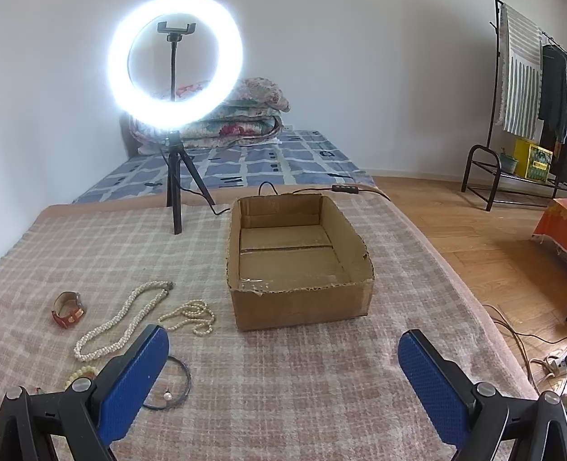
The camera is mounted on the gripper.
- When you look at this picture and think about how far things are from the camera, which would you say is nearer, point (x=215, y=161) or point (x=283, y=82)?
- point (x=215, y=161)
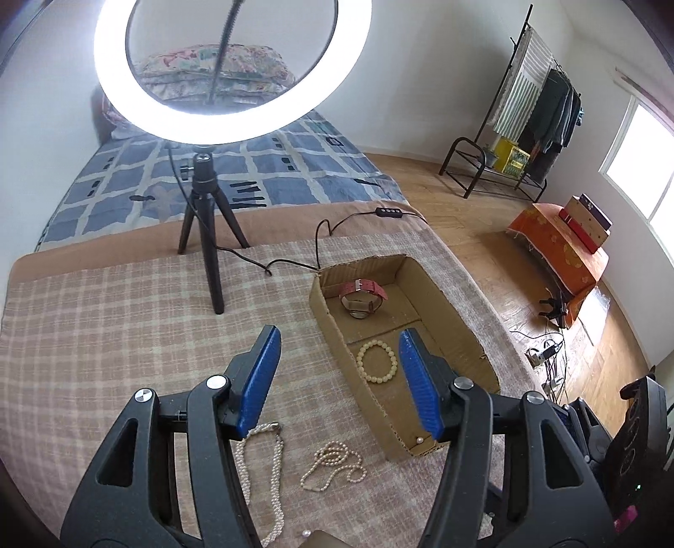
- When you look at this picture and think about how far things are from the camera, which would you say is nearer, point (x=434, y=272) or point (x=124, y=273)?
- point (x=124, y=273)
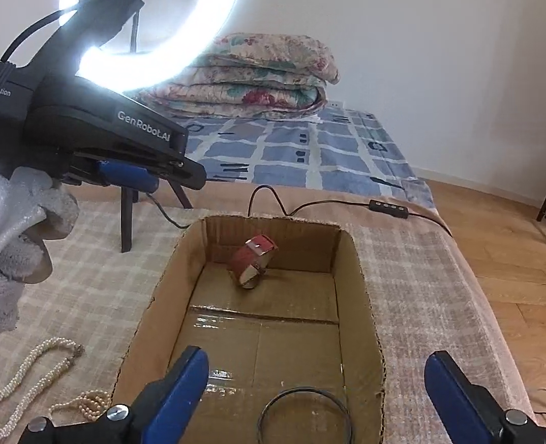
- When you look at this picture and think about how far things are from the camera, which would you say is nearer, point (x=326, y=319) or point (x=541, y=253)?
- point (x=326, y=319)
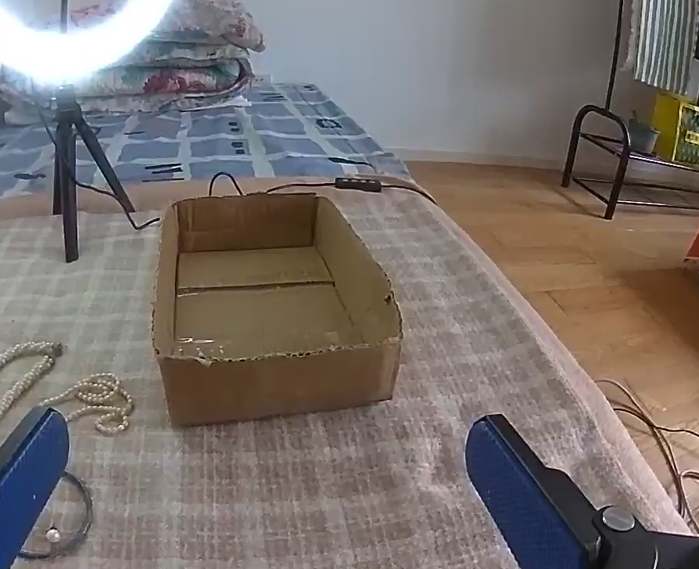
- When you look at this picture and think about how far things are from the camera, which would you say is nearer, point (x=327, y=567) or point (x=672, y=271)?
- point (x=327, y=567)
